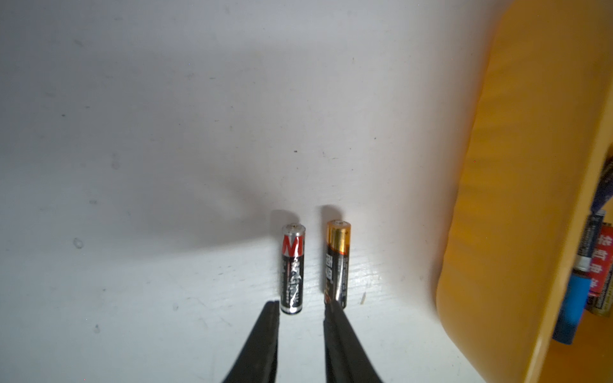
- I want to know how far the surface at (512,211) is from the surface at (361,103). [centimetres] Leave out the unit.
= 8.7
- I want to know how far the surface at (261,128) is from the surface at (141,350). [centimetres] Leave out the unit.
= 14.1
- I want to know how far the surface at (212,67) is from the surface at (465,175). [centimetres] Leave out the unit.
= 15.7
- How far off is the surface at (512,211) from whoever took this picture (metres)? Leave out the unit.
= 0.100
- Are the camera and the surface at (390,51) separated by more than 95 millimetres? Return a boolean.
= True
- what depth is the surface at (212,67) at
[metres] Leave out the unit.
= 0.109
